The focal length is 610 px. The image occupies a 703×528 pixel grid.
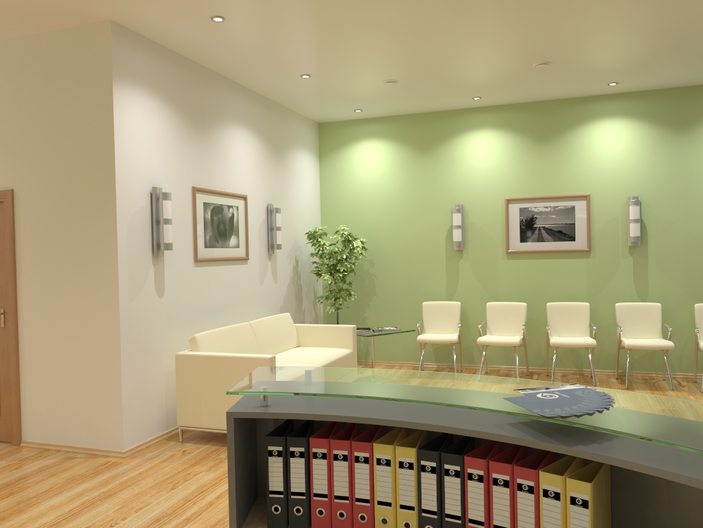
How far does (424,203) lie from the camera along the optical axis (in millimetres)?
8021

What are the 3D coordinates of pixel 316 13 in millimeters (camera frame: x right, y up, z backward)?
(-262, 1892, -4603)

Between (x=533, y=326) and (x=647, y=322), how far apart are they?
4.19ft

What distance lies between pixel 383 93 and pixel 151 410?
4.24m

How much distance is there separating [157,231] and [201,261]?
0.71m

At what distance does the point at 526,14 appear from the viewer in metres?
4.72

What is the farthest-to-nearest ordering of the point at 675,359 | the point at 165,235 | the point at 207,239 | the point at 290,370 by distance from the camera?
the point at 675,359 > the point at 207,239 > the point at 165,235 > the point at 290,370

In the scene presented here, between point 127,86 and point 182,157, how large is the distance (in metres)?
0.85

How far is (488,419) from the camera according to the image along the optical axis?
167 cm

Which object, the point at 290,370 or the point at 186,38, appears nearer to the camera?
the point at 290,370

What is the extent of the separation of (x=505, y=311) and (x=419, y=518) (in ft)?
19.8

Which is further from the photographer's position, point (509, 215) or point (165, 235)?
point (509, 215)

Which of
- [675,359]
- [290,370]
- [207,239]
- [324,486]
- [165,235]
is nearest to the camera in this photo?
[324,486]

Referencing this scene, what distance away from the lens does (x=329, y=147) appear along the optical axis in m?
8.45

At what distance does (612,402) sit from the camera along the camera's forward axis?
1570 mm

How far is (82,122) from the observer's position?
475 cm

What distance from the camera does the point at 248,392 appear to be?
1.80 m

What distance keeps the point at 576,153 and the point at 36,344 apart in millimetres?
6158

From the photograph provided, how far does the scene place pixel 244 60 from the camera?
5692 millimetres

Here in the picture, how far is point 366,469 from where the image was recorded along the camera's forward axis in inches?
69.1

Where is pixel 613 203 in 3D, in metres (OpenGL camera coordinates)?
(3.12, 0.72, -7.26)

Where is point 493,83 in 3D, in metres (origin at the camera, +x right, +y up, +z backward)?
(1.55, 1.97, -6.67)

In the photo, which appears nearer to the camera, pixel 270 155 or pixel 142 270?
pixel 142 270
